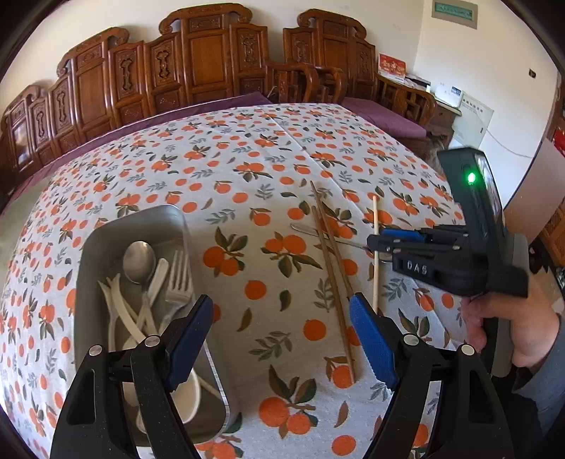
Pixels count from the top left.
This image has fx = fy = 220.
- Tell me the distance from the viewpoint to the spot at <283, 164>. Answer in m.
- 0.345 m
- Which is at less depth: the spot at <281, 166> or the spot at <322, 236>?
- the spot at <322, 236>
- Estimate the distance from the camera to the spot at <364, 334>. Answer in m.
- 0.094 m
